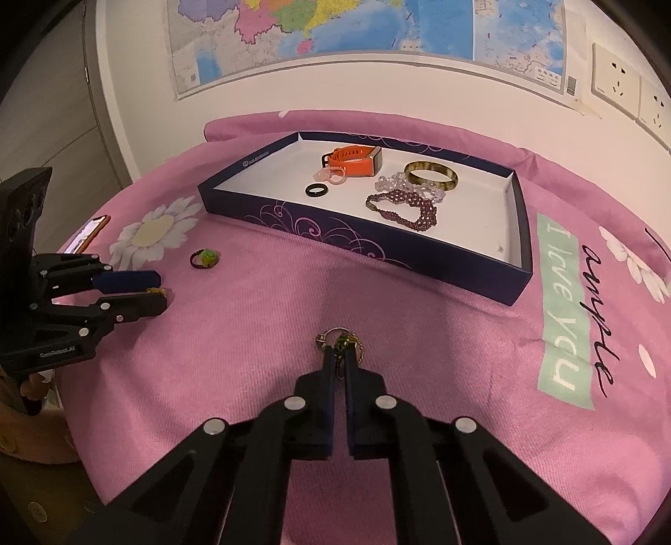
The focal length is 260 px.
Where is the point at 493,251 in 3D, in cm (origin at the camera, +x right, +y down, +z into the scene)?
(12.4, -3.0, 17.5)

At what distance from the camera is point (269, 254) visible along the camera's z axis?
188 mm

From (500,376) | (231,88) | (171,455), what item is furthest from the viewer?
(231,88)

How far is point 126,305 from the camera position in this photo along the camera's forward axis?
0.131 metres

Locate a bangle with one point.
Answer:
(432, 176)

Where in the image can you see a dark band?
(204,259)

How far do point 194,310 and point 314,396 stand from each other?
119 mm

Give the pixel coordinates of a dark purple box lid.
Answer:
(377, 245)

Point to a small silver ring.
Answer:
(323, 337)

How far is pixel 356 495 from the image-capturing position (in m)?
0.084

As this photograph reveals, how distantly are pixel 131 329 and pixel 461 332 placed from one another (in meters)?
0.227

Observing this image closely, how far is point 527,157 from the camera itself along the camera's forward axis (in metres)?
0.246

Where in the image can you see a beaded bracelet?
[407,207]

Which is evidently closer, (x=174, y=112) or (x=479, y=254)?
(x=479, y=254)

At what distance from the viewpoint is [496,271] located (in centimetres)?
13.1

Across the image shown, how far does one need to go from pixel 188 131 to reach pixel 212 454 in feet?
2.858

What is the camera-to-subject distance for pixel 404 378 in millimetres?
121

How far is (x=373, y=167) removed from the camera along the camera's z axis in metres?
0.249

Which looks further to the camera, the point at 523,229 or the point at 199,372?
the point at 523,229

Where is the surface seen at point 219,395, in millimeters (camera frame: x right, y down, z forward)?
(-63, 56, 118)

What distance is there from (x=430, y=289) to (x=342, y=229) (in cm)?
7.1

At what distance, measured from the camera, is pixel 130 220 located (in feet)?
0.868

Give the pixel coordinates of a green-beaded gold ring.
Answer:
(350, 340)
